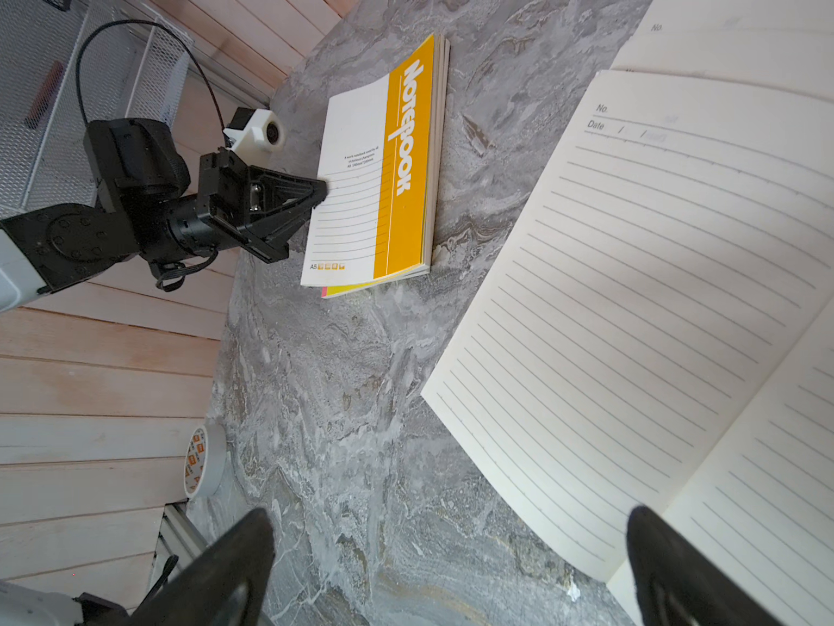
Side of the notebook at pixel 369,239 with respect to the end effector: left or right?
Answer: left
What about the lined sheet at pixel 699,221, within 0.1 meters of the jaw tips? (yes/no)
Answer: no
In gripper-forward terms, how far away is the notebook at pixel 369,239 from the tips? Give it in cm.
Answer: 26.9
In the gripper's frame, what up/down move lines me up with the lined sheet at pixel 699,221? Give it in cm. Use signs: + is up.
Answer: 4.9
